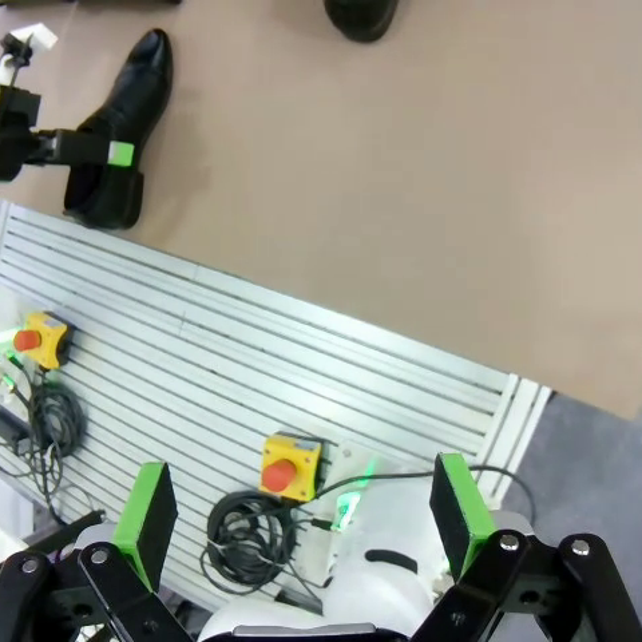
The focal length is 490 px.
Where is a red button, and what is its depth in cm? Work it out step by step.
Location: (278, 474)
Endpoints: (265, 487), (291, 462)
Size in pixels = sqrt((291 - 265)^2 + (487 - 462)^2) = 36 px
Physical size: about 4.8 cm
Distance = focal length * physical size / size in pixels = 490 * 4.8 / 36 = 65.3 cm
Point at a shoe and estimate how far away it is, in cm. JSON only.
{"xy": [103, 194], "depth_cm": 50.7}
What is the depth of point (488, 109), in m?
0.442
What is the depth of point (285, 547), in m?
0.696
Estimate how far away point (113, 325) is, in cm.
78.5
